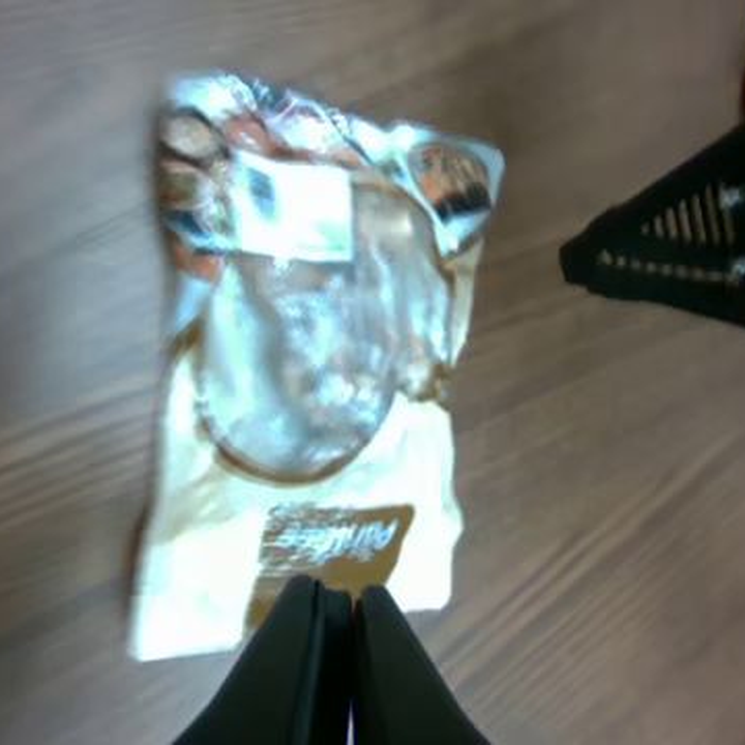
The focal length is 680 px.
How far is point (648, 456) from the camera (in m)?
0.386
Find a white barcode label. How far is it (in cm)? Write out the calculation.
Position in the image: (288, 195)
Edge pixels: (232, 202), (351, 214)
Size in the image = sqrt((351 - 232)^2 + (214 - 202)^2) = 120 px
True size: about 5.1 cm
Depth = focal length * true size / size in the image = 680 * 5.1 / 120 = 28.9 cm
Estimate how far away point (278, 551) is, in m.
0.280
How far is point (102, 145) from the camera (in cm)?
26.2
